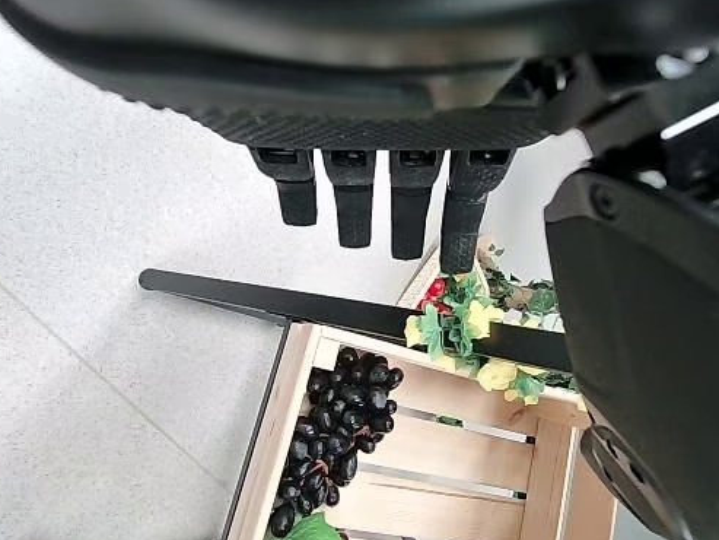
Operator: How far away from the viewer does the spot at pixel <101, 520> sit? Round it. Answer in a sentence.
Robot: As far as I can tell, the spot at pixel <101, 520> is 25 in from the camera.
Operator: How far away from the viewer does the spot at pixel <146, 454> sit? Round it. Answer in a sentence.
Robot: The camera sees the spot at pixel <146, 454> at a depth of 26 in.
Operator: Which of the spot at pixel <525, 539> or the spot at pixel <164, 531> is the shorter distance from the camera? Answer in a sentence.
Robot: Between the spot at pixel <525, 539> and the spot at pixel <164, 531>, the one more in the foreground is the spot at pixel <525, 539>.
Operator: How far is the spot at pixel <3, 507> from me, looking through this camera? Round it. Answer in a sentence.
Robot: The distance between the camera and the spot at pixel <3, 507> comes out to 21 in.
